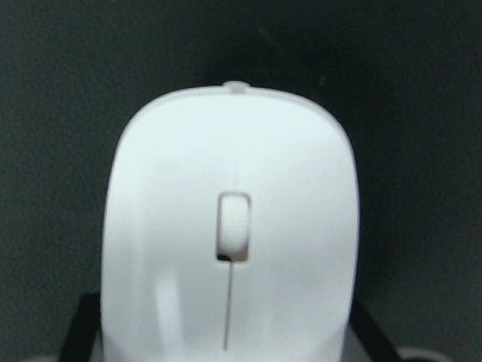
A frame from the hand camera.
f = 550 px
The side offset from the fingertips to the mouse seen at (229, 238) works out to 2 mm right.
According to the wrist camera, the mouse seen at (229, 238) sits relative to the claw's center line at 30 mm up.
